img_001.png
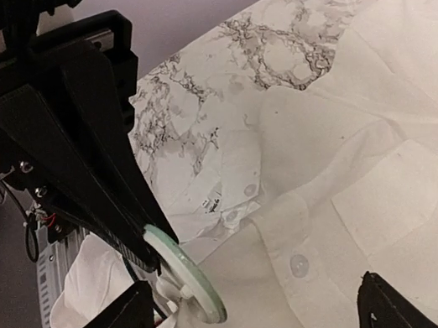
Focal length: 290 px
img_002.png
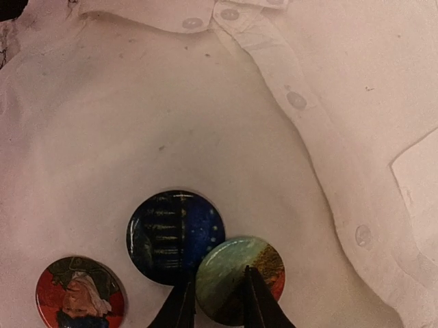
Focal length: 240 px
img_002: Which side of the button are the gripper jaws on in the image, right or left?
right
